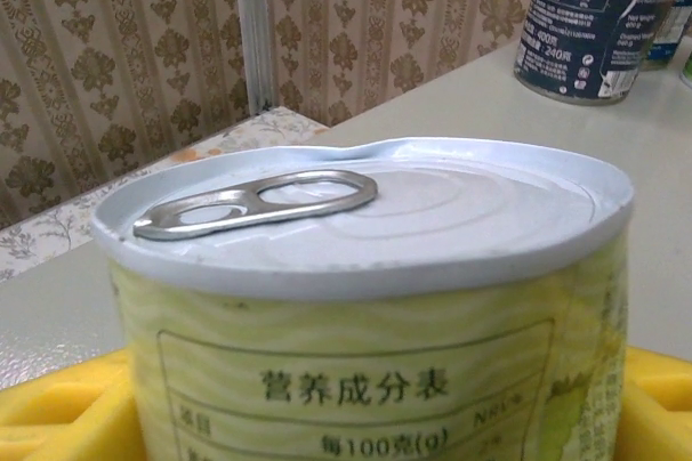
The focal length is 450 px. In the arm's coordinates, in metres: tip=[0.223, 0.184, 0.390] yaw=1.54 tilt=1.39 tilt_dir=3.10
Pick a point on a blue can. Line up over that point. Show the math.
Blue can: at (588, 5)
Where the gripper would land: (368, 421)
Offset right in the image ~ 0.115 m
Offset up in the image ~ 0.189 m
Image right, in the arm's axes = (cos(yaw), sin(yaw)) = (cos(1.54), sin(1.54)) = (0.031, 1.000)
Image up, in the arm's axes = (-sin(yaw), cos(yaw)) = (-1.000, 0.031)
Move = offset right * image right + offset up * image up = 0.115 * (0.031, 1.000) + 0.189 * (-1.000, 0.031) = (-0.185, 0.121) m
Goal = tip + move = (0.223, 0.184) + (-0.185, 0.121) = (0.038, 0.305) m
Length of the move = sqrt((-0.185)**2 + 0.121**2) = 0.221 m
Lined up before moving (within 0.02 m)? 0.221 >= 0.02, so no
